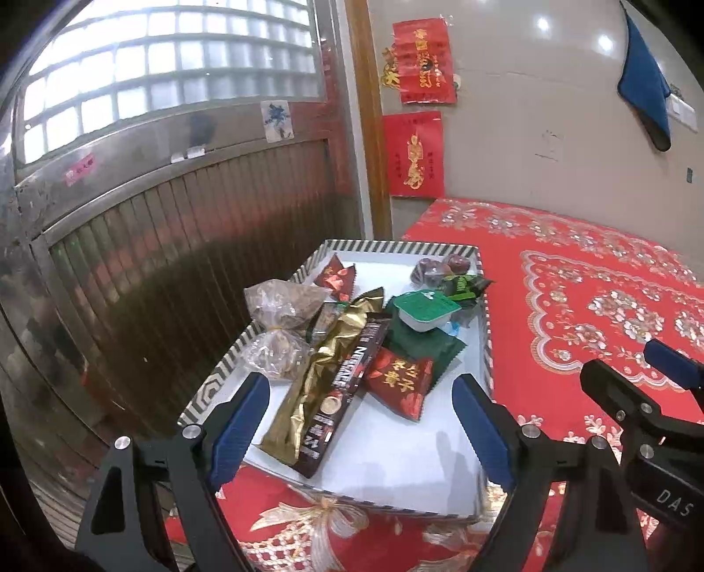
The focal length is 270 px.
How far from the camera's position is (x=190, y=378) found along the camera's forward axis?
1.193ft

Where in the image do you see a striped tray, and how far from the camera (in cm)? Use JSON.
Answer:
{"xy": [247, 348], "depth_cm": 23.2}

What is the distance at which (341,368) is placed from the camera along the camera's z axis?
211 millimetres

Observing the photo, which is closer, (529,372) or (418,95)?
(529,372)

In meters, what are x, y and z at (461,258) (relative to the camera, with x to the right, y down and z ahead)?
(0.123, -0.053, 0.303)

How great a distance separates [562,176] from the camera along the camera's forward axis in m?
0.512

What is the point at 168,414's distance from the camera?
1.063ft

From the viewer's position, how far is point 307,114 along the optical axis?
18.46 inches

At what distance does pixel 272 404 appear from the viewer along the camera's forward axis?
21.7 cm

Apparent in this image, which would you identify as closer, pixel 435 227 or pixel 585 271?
pixel 585 271

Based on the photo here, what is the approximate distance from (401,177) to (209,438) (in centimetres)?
80.5

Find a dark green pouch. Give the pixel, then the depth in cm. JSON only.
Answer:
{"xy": [423, 346], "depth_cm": 22.9}

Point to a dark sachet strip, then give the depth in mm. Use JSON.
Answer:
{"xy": [348, 387], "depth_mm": 196}

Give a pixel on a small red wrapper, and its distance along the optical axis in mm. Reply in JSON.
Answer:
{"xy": [337, 277], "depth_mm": 326}

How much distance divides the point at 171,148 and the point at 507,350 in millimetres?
477

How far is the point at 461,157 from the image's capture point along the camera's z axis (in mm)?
630

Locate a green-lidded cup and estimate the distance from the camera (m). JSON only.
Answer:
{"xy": [425, 310], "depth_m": 0.229}

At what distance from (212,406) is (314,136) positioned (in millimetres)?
554

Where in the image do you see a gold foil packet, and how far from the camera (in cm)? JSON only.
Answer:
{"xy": [326, 365], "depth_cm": 21.3}

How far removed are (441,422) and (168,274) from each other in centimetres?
38.1

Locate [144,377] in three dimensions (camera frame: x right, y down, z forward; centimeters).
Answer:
(-30.9, 10.8, 28.7)

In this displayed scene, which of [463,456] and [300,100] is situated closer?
[463,456]

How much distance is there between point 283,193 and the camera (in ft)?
1.594
